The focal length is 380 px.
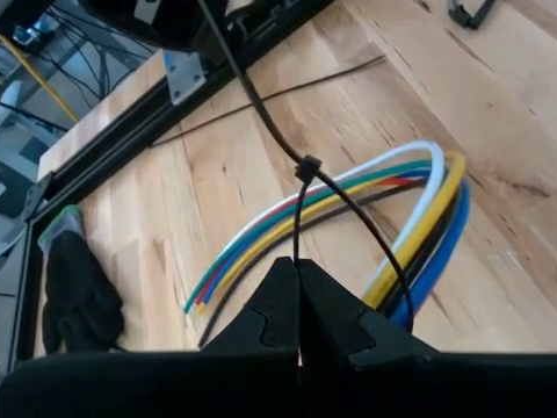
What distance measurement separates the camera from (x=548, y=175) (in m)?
0.226

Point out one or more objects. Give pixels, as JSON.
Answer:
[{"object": "zip tie", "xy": [308, 170]}]

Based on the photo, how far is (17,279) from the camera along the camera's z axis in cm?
47.8

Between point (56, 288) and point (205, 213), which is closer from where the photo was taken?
point (205, 213)

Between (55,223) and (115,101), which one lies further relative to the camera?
(115,101)

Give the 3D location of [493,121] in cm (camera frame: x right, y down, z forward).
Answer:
(14.5, -5.9, 25.7)

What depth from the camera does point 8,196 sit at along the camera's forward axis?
136.7 centimetres

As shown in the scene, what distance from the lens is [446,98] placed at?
0.927 feet

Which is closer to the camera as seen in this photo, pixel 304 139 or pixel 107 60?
pixel 304 139

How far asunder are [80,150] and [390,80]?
43.3 cm

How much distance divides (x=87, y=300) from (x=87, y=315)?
1.7cm

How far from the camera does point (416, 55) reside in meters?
0.313

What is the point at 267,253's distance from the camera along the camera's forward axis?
31.1 centimetres

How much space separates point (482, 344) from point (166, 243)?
289mm

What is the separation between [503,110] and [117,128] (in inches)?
17.51

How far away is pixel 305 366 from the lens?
3.58 inches

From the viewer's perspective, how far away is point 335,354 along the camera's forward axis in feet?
0.213

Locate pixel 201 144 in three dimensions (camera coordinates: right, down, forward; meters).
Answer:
(-0.086, -0.072, 0.418)
